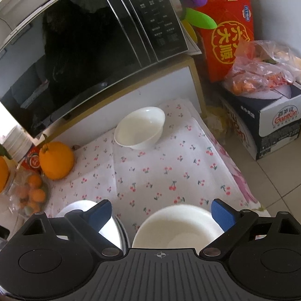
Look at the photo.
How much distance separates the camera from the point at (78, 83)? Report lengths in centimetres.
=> In camera coordinates, the point at (78, 83) has a depth of 34.6 cm.
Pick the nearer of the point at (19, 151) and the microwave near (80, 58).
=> Checking the point at (19, 151) against the microwave near (80, 58), the one with less depth is the microwave near (80, 58).
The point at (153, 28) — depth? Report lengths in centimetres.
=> The camera is separated from the point at (153, 28) by 29.2 cm.
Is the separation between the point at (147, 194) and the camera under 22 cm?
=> No.
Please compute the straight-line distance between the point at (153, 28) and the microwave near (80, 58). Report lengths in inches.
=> In the real scene, the point at (153, 28) and the microwave near (80, 58) are separated by 6.5 in, point to point.
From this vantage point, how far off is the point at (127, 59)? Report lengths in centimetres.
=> The point at (127, 59) is at a depth of 33.5 cm.
